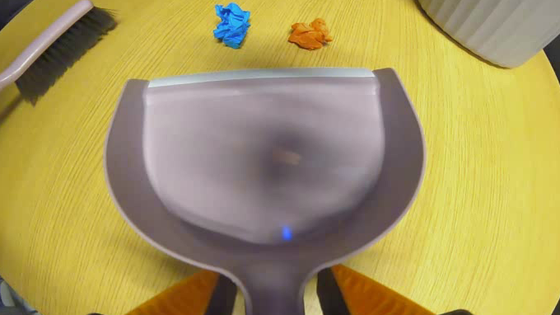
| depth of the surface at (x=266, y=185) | 170 mm. |
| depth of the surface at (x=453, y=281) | 149 mm. |
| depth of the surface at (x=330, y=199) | 167 mm. |
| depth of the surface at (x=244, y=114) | 179 mm. |
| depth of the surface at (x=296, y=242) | 159 mm. |
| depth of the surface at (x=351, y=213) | 163 mm. |
